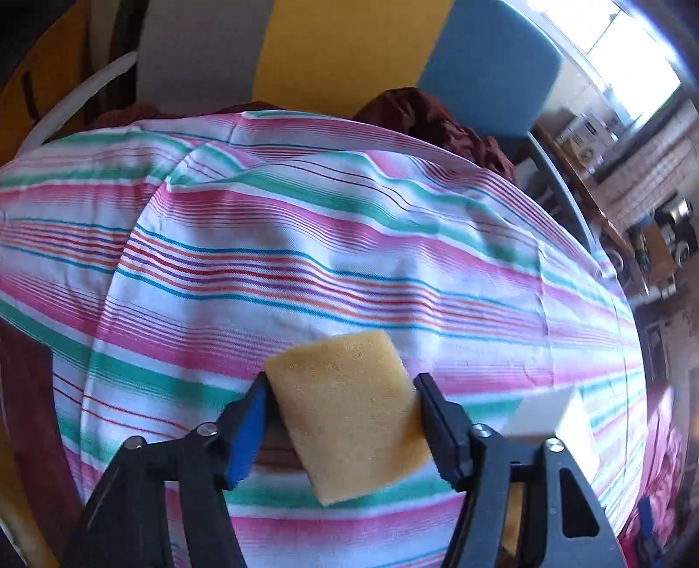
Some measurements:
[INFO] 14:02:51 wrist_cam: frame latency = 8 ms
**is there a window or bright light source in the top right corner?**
Yes, there is.

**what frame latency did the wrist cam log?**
The log shows a frame latency of 8 ms.

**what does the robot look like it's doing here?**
It seems to be picking up or moving a tan block with its two-finger gripper.

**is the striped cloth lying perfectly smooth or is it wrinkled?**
It's spread out but wrinkled, with visible creases and folds.

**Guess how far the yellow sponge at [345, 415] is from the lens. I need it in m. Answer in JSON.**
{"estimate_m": 0.098}

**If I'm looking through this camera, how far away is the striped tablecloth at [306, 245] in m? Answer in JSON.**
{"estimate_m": 0.151}

